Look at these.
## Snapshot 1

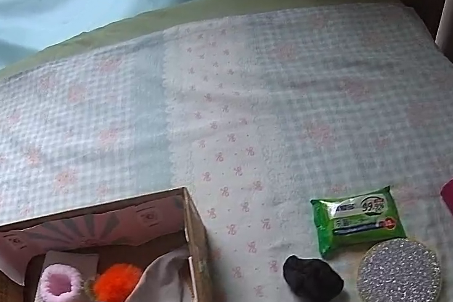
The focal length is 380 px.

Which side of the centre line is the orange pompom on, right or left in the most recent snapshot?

left

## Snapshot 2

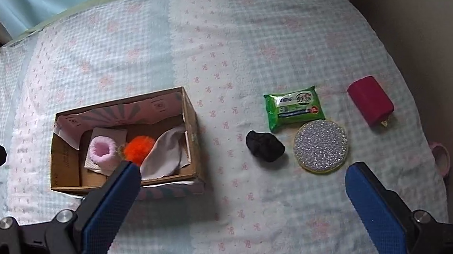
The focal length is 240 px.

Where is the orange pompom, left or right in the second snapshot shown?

left

